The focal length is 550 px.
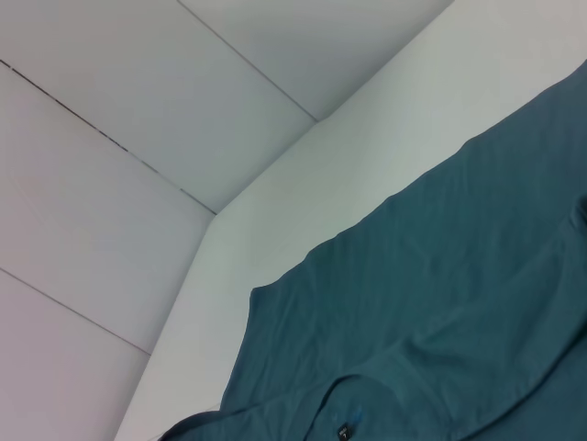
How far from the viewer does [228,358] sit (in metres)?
0.741

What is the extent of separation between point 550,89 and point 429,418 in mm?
315

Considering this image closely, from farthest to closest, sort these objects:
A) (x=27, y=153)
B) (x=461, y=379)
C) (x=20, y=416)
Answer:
(x=27, y=153), (x=20, y=416), (x=461, y=379)

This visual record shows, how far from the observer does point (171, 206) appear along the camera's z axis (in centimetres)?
128.2

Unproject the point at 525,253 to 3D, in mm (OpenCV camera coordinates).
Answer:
(165, 22, 408)

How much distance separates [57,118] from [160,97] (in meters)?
0.247

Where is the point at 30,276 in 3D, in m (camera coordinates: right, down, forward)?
(-0.484, 0.096, 1.013)

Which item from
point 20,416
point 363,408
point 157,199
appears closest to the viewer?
point 363,408

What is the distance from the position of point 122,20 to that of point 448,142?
0.672 meters

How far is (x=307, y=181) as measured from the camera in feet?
3.034

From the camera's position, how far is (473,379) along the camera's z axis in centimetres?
37.5

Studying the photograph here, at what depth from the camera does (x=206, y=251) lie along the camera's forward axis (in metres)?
1.200

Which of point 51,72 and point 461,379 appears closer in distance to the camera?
point 461,379

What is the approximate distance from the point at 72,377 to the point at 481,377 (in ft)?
2.656

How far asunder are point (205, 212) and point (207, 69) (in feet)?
1.312

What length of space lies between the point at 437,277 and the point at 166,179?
3.047 feet

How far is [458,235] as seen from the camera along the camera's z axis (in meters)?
0.488

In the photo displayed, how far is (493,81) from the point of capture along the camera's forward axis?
0.609 m

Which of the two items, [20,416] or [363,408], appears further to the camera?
[20,416]

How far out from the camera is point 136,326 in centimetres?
109.4

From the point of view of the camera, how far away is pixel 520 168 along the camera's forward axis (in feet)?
1.554

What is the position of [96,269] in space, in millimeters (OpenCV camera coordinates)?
(-397, 92, 1099)
